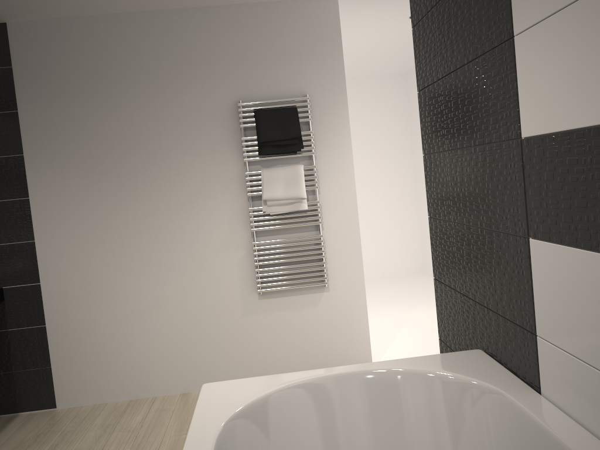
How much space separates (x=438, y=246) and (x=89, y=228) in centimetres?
228

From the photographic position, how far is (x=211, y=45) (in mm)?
3391

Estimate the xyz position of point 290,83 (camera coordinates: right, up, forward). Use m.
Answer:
(-0.06, 0.82, 3.44)

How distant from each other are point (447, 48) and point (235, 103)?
70.7 inches

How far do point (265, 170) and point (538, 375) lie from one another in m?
2.23

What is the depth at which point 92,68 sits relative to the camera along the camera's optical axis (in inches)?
132

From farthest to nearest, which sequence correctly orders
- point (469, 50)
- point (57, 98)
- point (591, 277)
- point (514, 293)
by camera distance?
1. point (57, 98)
2. point (469, 50)
3. point (514, 293)
4. point (591, 277)

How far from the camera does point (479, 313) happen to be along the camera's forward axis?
1.88 meters

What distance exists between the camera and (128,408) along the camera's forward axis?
3329mm

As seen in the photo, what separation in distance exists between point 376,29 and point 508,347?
3312 mm

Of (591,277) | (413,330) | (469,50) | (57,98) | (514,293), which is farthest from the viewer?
(413,330)

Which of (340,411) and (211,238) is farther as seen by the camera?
(211,238)

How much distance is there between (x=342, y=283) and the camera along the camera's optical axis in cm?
353

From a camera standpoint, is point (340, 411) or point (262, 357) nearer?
point (340, 411)

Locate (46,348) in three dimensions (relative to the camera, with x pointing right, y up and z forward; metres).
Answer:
(-1.66, -0.92, 3.41)

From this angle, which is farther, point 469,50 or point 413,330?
point 413,330

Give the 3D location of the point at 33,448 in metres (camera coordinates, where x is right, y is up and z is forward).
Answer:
(-1.50, -1.35, 2.92)

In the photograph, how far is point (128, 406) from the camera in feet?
11.0

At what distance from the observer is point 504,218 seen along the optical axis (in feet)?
5.26

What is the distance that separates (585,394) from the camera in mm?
1266

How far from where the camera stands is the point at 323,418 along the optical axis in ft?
5.67

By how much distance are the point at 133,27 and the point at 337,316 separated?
233cm

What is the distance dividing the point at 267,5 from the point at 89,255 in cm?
201
